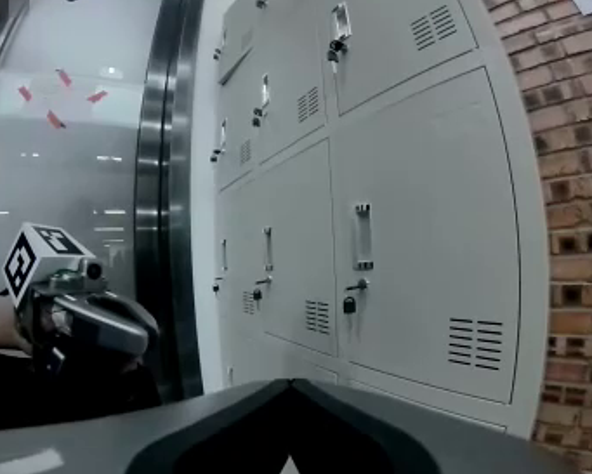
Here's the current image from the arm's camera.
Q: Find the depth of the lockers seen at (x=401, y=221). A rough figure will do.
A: Around 38cm.
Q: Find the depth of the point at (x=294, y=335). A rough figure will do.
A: Around 57cm.
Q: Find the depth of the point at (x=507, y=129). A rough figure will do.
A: Around 26cm.
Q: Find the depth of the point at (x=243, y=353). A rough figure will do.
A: Around 75cm.
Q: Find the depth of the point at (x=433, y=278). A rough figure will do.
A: Around 33cm.
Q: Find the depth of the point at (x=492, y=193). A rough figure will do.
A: Around 28cm.
